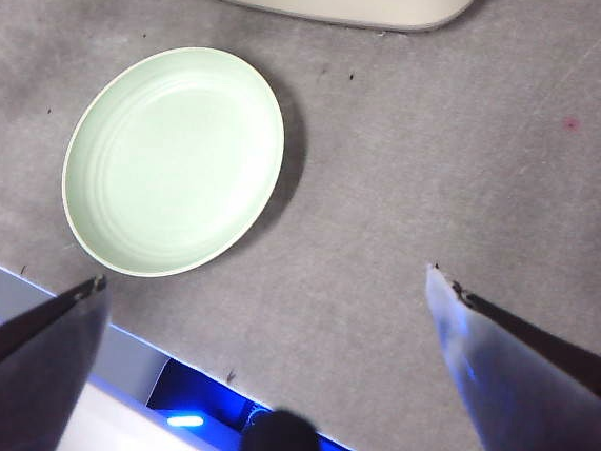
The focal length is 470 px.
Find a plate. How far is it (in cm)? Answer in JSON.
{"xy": [174, 156], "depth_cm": 40.0}
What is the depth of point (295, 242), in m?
0.352
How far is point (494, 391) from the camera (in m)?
0.103
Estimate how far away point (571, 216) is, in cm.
30.3
